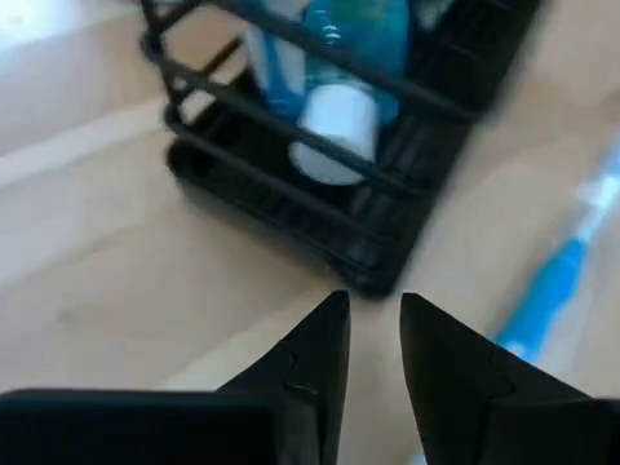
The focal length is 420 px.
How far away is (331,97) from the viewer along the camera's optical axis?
0.372ft

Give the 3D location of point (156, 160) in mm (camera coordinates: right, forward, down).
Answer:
(-52, 145, -24)

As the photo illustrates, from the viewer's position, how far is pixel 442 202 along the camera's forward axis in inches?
5.83

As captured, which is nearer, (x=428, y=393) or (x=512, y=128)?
(x=428, y=393)

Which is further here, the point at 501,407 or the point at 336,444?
the point at 336,444

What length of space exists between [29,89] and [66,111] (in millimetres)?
17

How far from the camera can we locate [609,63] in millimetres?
195

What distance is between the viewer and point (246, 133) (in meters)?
0.137

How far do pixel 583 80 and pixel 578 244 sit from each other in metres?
0.096

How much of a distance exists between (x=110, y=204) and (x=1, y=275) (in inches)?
1.37

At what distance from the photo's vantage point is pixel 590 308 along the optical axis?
134 mm

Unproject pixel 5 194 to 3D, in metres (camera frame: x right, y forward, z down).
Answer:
(-0.094, 0.135, -0.012)

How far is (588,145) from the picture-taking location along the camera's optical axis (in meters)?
0.168

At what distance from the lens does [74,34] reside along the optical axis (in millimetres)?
169

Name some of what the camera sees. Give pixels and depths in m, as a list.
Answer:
- station (304, 206): 0.125 m
- blue toothbrush (570, 264): 0.134 m
- white cap (337, 123): 0.111 m

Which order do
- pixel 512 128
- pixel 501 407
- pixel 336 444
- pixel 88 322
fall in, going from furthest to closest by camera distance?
pixel 512 128 > pixel 88 322 > pixel 336 444 > pixel 501 407

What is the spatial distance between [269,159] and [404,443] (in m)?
0.092

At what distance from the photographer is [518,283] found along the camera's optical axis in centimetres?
13.6
